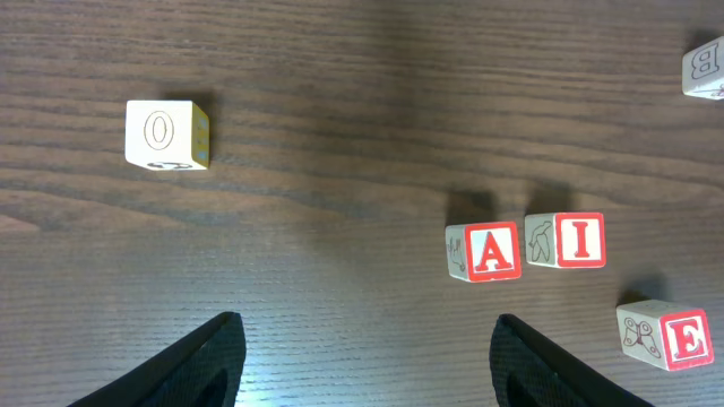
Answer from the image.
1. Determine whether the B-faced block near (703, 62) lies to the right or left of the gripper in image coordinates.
right
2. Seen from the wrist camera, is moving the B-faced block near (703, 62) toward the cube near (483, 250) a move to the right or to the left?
left
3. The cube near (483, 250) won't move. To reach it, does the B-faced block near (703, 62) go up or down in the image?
down
